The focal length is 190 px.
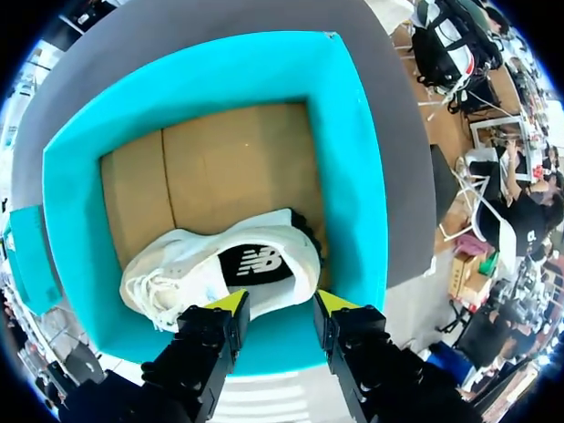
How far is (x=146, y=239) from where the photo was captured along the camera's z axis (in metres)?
0.242

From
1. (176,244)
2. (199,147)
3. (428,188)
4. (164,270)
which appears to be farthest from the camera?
(428,188)

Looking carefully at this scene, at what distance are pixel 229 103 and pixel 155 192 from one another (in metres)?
0.162

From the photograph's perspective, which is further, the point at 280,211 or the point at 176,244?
the point at 280,211

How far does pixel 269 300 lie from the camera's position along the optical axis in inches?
7.14

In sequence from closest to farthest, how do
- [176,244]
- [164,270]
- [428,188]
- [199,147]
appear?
[164,270]
[176,244]
[199,147]
[428,188]

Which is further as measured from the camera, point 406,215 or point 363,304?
point 406,215

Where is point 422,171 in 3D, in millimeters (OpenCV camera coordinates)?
(253, -74, 276)

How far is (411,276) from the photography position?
0.985ft

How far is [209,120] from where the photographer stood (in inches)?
9.17

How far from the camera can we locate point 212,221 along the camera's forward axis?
24.9 cm

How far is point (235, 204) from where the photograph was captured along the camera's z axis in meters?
0.249

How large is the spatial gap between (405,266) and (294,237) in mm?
258

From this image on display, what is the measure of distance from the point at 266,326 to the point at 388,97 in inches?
15.85

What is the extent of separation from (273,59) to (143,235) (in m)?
0.291

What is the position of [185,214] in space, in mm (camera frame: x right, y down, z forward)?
(-134, 4, 244)

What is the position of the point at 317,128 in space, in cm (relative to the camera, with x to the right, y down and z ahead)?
(4.4, -10.4, 22.4)

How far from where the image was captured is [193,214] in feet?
0.805

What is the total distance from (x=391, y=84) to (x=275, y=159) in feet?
0.862

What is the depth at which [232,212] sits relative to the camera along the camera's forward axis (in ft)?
0.820

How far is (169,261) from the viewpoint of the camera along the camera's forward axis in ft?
0.582

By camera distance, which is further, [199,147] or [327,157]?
[199,147]

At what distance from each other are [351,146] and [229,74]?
13.8 centimetres
